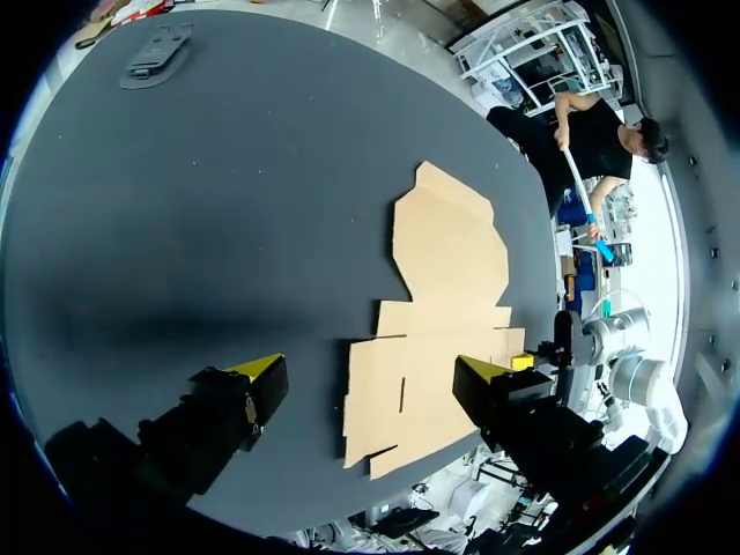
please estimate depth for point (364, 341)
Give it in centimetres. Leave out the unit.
22.6
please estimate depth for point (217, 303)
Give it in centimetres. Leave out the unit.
16.1
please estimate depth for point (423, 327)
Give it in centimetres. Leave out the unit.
27.0
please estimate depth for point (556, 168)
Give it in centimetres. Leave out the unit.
84.8
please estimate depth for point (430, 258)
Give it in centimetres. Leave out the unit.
28.4
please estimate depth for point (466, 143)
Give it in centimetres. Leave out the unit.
37.0
